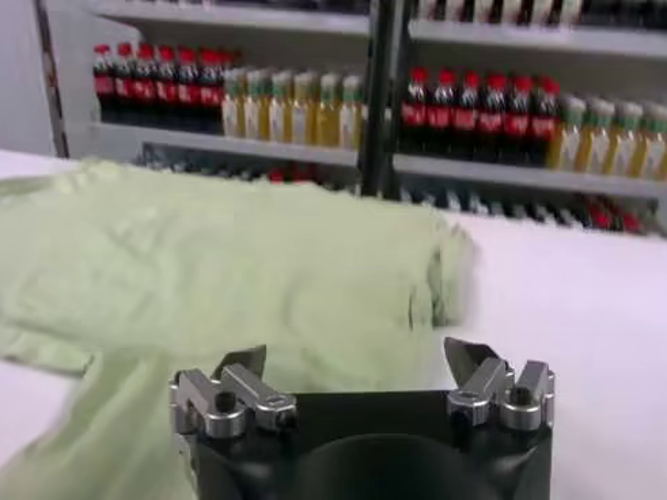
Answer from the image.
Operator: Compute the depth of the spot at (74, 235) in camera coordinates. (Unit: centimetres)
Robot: 46.6 cm.
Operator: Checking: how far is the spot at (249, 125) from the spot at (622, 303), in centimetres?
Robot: 119.7 cm.
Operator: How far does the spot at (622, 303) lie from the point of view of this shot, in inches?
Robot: 16.1 in.
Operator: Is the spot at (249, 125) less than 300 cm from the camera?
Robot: Yes.
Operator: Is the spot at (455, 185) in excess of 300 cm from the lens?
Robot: No.
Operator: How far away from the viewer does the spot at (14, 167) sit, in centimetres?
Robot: 66.5 cm.
